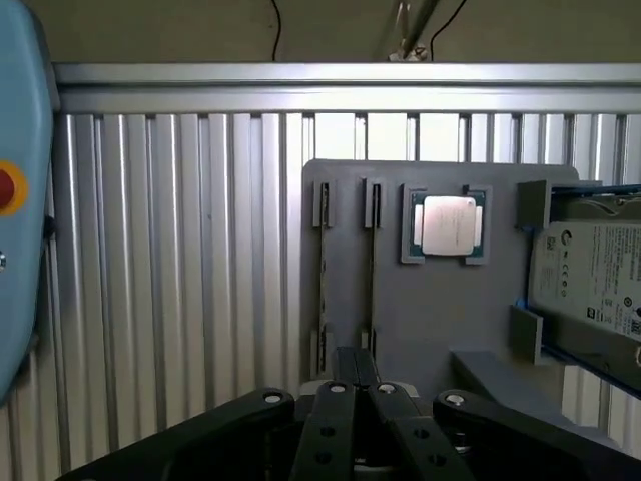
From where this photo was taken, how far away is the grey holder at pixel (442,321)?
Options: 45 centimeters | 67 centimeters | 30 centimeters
30 centimeters
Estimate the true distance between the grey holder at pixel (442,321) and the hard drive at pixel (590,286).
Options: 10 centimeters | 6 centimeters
10 centimeters
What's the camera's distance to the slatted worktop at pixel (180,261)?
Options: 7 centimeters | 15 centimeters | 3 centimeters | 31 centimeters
31 centimeters
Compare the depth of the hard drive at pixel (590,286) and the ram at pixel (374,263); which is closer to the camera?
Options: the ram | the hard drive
the hard drive
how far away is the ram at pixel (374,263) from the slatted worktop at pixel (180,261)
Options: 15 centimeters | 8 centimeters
15 centimeters
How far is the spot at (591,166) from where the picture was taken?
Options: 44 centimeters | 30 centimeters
30 centimeters
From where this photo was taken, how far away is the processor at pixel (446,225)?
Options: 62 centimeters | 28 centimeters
28 centimeters
